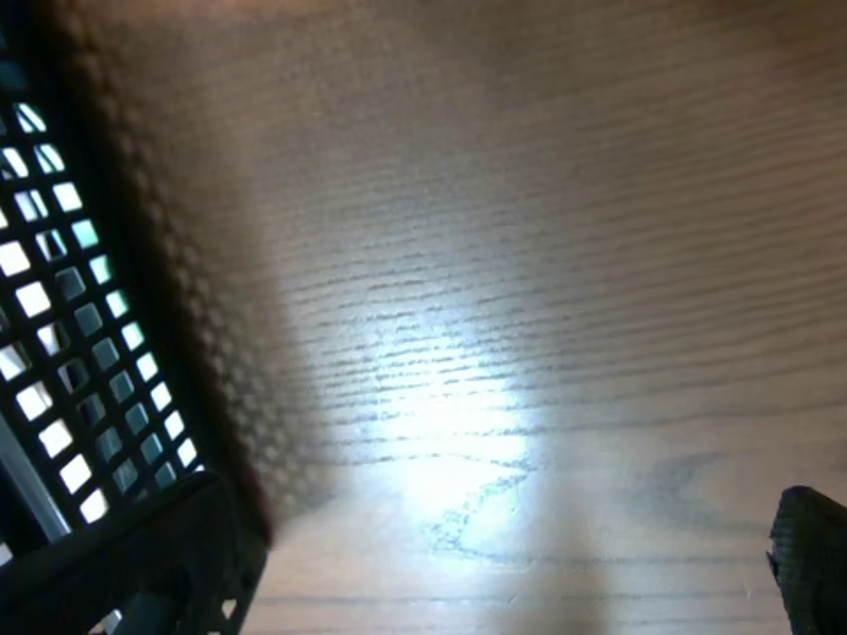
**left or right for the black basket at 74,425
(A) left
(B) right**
(A) left

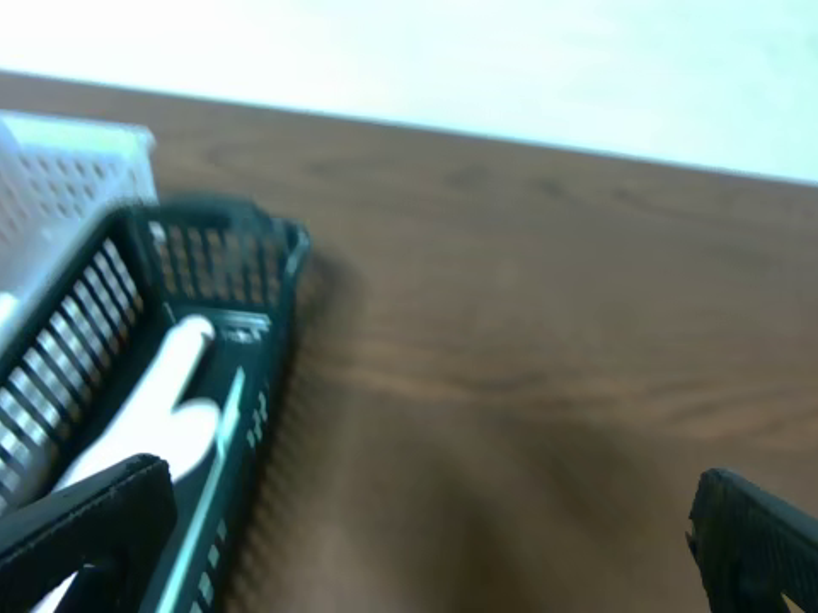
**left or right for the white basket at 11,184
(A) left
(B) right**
(A) left

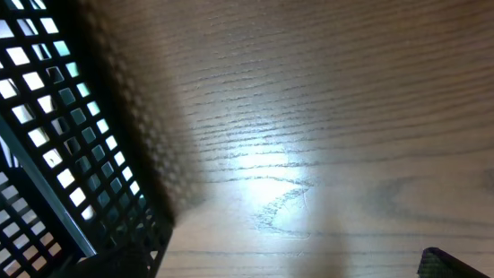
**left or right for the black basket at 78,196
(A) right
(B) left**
(B) left

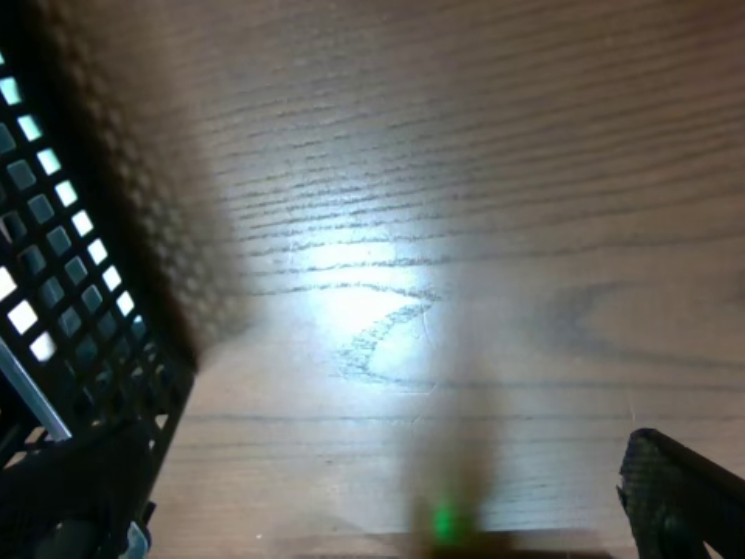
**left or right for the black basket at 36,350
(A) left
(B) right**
(A) left

